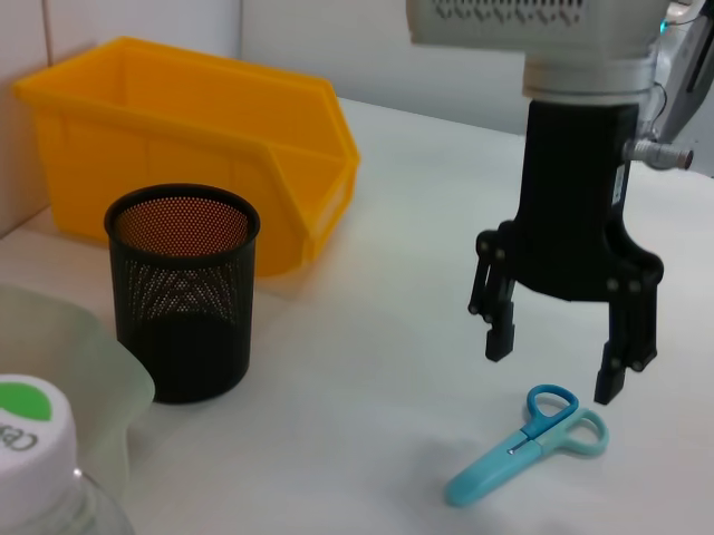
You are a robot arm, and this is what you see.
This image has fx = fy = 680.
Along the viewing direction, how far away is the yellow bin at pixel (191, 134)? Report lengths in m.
Close to 0.444 m.
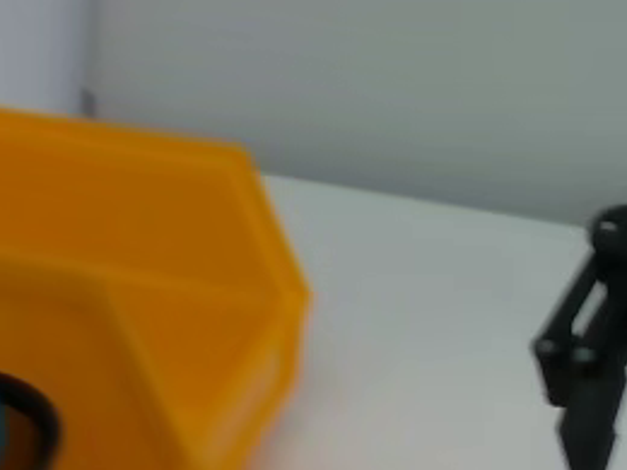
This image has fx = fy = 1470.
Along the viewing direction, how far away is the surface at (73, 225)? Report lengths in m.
Close to 0.612 m.
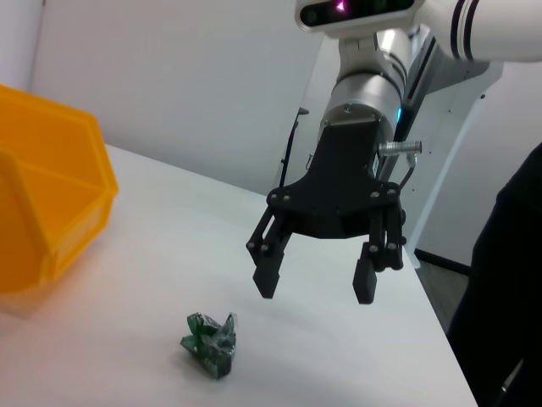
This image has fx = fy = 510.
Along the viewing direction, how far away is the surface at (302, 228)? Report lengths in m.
Close to 0.363 m.
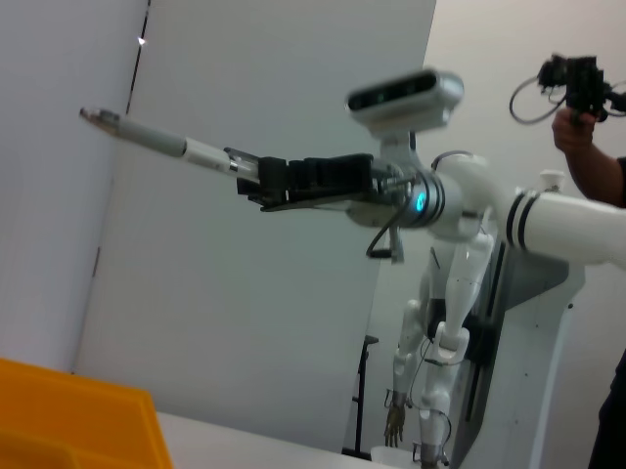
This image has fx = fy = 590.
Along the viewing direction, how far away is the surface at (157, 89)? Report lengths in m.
Close to 0.832 m.
